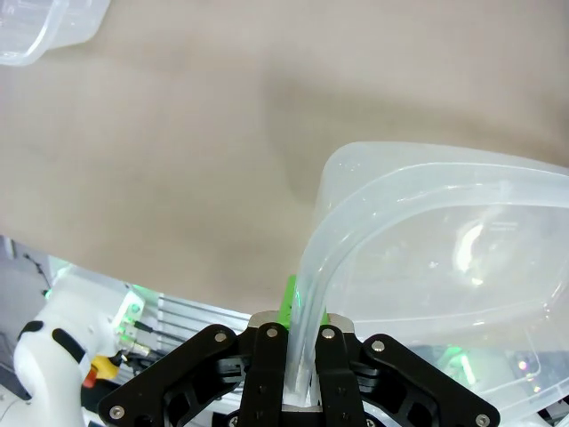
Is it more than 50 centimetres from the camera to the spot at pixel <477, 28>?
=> no
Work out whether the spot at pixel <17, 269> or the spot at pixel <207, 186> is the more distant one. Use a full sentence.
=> Between the spot at pixel <17, 269> and the spot at pixel <207, 186>, the object deeper in the scene is the spot at pixel <17, 269>.
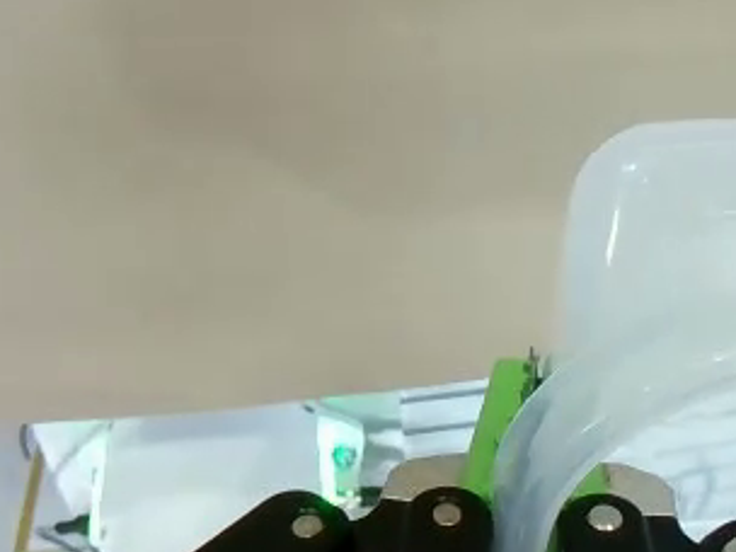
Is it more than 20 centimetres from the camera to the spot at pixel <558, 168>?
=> yes
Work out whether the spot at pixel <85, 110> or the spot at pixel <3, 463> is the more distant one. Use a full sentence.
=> Between the spot at pixel <85, 110> and the spot at pixel <3, 463>, the object deeper in the scene is the spot at pixel <3, 463>.
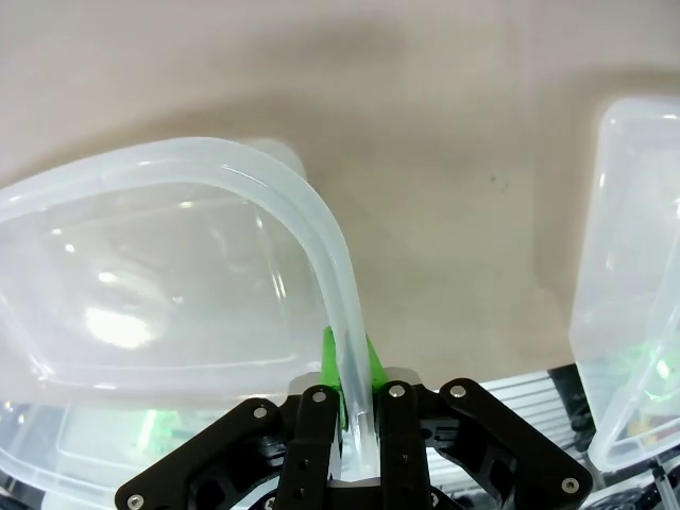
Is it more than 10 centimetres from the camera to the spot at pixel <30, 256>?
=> yes
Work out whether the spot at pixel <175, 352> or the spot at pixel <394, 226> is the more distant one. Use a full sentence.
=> Between the spot at pixel <175, 352> and the spot at pixel <394, 226>, the object deeper in the scene is the spot at pixel <175, 352>.
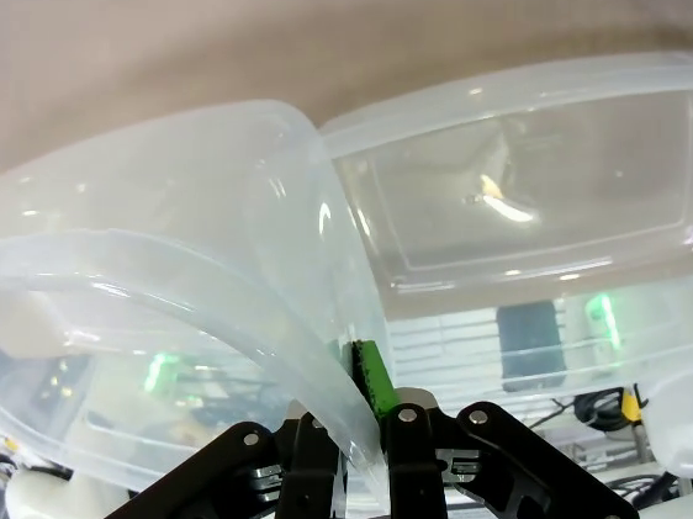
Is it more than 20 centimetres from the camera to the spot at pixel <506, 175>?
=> yes
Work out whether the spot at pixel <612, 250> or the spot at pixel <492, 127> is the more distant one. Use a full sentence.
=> Between the spot at pixel <612, 250> and the spot at pixel <492, 127>, the object deeper in the scene is the spot at pixel <612, 250>.
